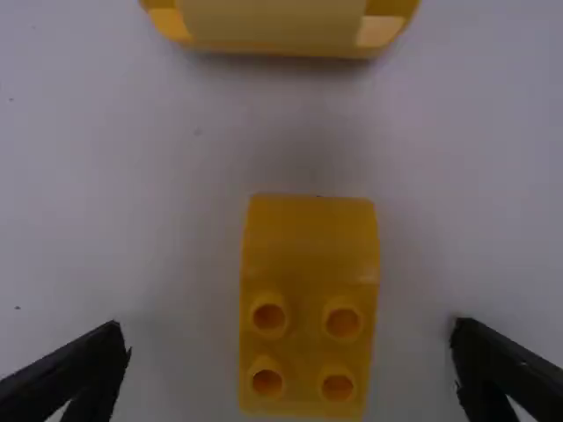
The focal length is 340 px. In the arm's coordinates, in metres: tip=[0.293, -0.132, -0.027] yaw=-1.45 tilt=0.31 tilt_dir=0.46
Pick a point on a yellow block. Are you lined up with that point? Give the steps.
Yellow block: at (310, 303)
Where the gripper would land: (290, 338)
Offset right in the picture ~ 0.005 m
Offset up in the picture ~ 0.018 m
Picture right, in the arm's axes = (cos(yaw), sin(yaw)) = (cos(-1.45), sin(-1.45)) = (0.121, -0.993)
Picture up, in the arm's axes = (-sin(yaw), cos(yaw)) = (0.993, 0.121)
Move = offset right * picture right + offset up * picture up = 0.005 * (0.121, -0.993) + 0.018 * (0.993, 0.121) = (0.018, -0.003) m
Target = tip + move = (0.293, -0.132) + (0.018, -0.003) = (0.311, -0.135) m
Distance to move = sqrt(0.018**2 + (-0.003)**2) = 0.018 m
Lined up (within 0.02 m)? 0.018 < 0.02, so yes
